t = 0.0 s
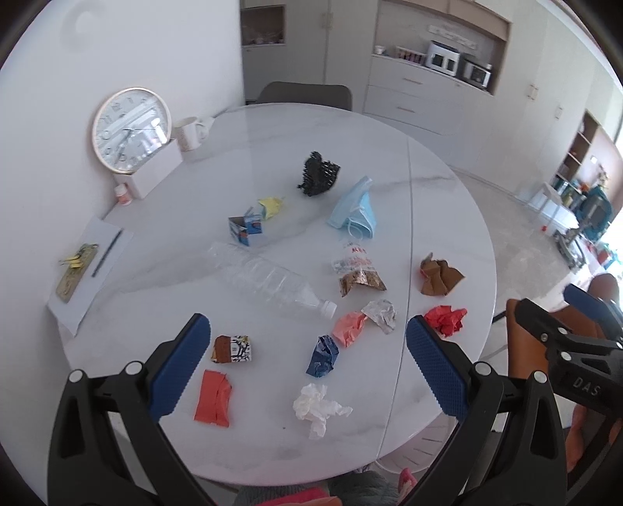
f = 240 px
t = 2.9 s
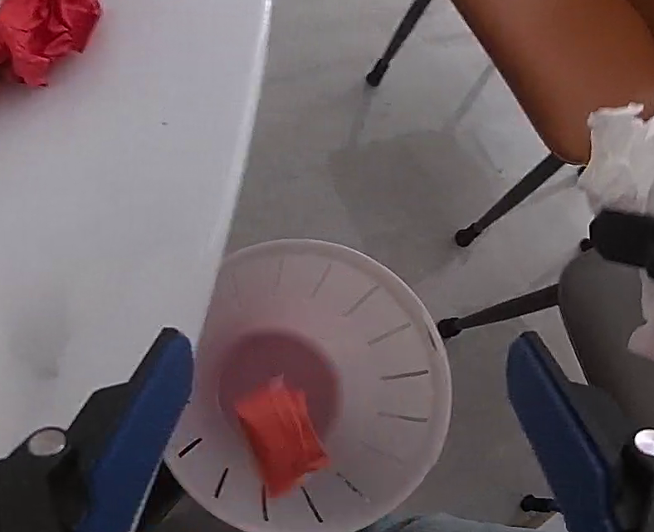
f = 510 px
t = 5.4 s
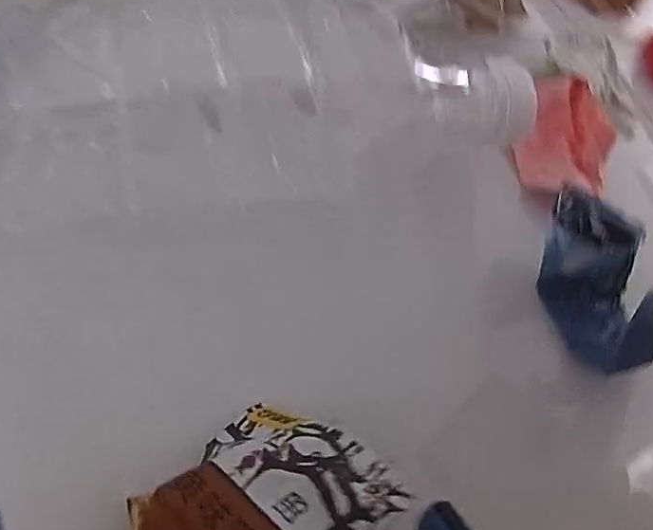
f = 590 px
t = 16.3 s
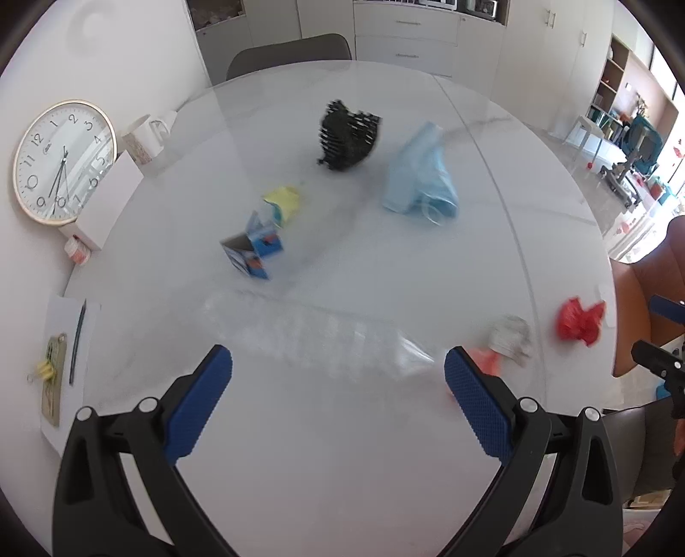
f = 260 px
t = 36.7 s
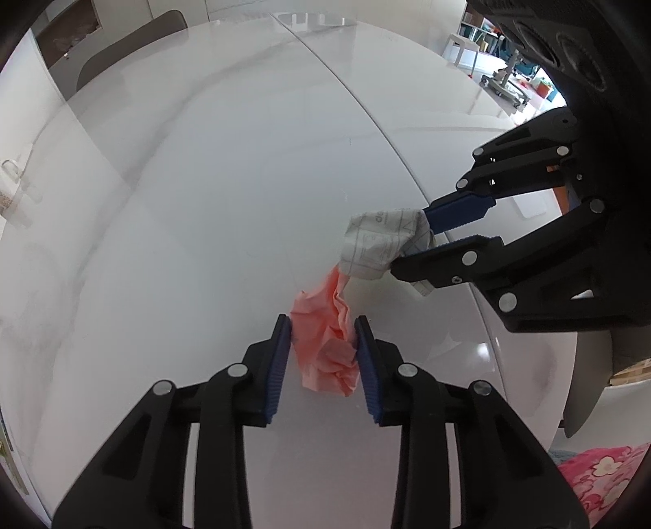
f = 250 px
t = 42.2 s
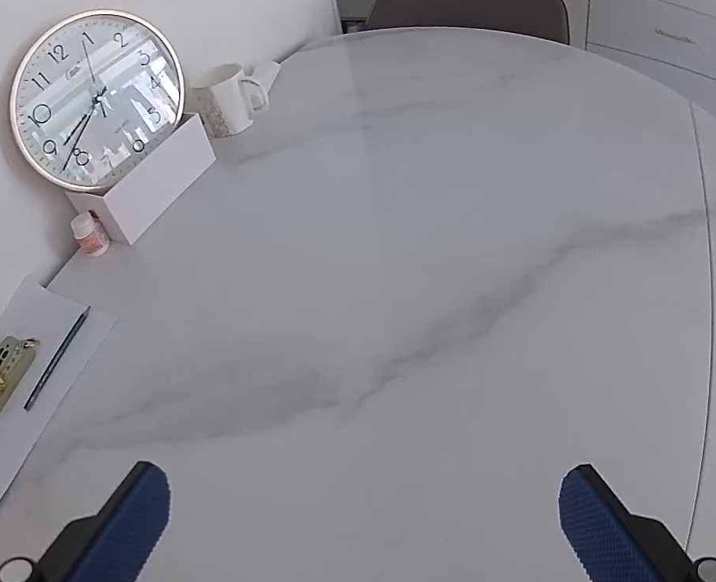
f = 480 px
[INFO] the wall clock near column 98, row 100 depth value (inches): 22
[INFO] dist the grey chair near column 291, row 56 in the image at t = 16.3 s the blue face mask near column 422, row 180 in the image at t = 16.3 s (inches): 33
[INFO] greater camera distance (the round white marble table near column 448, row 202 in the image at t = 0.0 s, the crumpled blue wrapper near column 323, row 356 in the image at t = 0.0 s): round white marble table
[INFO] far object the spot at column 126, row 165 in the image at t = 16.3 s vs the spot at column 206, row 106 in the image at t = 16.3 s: spot at column 206, row 106 in the image at t = 16.3 s
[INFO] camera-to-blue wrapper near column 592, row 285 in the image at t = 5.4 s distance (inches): 8
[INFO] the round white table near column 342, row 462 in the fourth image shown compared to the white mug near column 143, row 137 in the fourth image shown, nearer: round white table
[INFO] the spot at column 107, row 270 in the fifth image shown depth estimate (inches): 6
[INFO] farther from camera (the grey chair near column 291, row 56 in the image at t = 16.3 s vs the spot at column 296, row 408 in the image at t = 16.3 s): grey chair near column 291, row 56 in the image at t = 16.3 s
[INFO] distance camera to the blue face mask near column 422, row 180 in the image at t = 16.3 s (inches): 11
